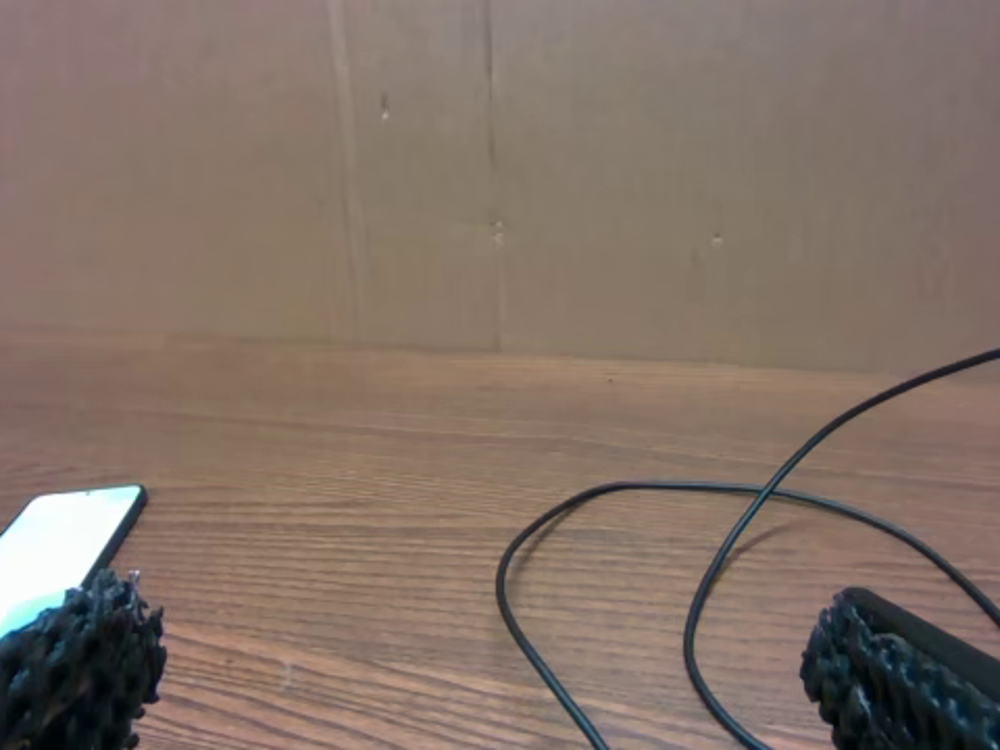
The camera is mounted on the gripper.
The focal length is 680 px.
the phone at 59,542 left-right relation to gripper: left
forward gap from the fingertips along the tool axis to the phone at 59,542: 25 cm
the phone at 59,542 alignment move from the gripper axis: left: 27 cm; down: 19 cm
